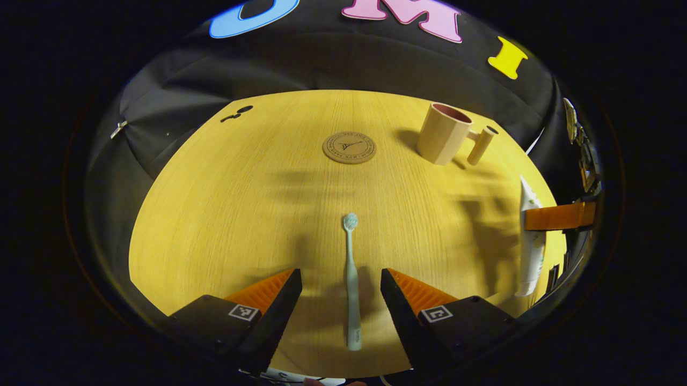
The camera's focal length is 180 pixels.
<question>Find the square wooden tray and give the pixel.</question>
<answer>I can't tell, because I don't see any square wooden tray.</answer>
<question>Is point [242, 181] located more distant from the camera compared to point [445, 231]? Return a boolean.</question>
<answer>true</answer>
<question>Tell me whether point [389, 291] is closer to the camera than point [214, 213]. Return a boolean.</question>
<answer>true</answer>
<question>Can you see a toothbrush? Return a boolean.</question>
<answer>true</answer>
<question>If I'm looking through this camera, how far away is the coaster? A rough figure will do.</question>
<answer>298 millimetres, roughly.</answer>
